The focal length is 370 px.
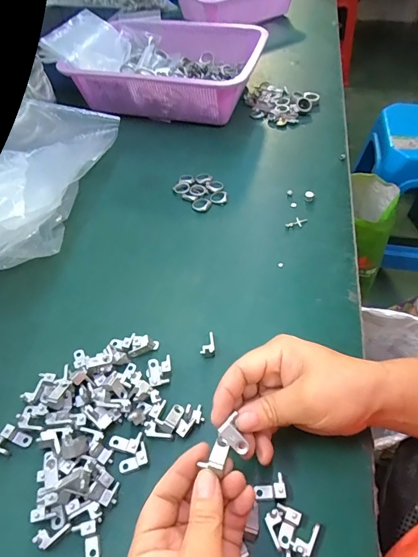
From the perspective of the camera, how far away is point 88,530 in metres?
0.26

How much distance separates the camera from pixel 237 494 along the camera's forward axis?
232mm

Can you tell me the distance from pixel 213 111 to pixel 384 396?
47.5 centimetres

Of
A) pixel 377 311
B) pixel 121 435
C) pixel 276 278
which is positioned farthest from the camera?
pixel 377 311

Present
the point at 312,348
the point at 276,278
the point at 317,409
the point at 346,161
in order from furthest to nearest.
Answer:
1. the point at 346,161
2. the point at 276,278
3. the point at 312,348
4. the point at 317,409

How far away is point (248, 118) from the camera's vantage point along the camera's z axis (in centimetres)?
61.2

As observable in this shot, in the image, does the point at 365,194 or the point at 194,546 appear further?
the point at 365,194

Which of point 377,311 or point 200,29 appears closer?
point 377,311

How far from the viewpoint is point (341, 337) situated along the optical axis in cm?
35.4

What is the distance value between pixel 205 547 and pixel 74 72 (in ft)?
2.05

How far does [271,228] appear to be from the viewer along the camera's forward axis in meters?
0.45

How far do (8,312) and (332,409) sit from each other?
32.7 cm

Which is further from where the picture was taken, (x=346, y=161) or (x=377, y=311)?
(x=346, y=161)

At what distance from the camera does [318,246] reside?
0.43 metres

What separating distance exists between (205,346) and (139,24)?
638 millimetres

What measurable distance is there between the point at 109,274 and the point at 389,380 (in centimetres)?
29.1

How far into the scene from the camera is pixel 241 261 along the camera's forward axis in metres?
0.42

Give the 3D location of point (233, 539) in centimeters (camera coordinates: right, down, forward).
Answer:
(1.6, 16.6, 23.6)

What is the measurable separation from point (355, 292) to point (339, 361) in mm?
138

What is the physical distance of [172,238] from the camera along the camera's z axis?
442 millimetres

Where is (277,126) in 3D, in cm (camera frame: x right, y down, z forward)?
(10.9, -24.2, 59.2)

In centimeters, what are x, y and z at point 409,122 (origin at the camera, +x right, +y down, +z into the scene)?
(54.4, -42.2, 100.7)

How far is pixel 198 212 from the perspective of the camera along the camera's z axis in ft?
1.54
